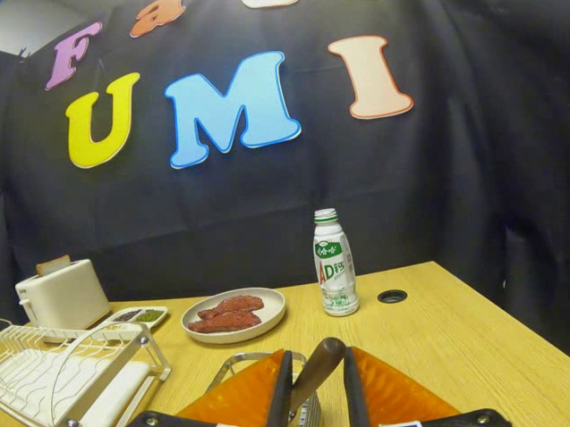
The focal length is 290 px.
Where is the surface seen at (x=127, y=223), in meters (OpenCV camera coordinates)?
(-0.421, 0.022, 0.703)

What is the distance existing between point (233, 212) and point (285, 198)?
0.125 meters

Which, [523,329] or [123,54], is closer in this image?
[523,329]

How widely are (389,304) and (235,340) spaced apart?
0.830ft

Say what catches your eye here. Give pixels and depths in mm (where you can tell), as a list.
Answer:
- white dish rack (46, 372)
- white toaster (63, 294)
- small tray (140, 316): 536 mm
- white bottle (334, 265): 417 mm

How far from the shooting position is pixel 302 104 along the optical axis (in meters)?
0.637

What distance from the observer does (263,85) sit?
648 mm

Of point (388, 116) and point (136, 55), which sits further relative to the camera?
point (136, 55)

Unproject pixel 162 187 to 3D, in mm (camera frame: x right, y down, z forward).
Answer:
(-307, -80, 688)

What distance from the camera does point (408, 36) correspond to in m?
0.602

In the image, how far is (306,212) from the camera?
645mm

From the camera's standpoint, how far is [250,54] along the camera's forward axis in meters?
0.654

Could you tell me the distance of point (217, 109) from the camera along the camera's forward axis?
2.179ft

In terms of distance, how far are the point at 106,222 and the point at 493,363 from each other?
0.890 metres

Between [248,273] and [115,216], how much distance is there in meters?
0.409

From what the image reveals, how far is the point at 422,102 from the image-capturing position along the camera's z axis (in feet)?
1.975

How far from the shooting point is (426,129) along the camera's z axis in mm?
603
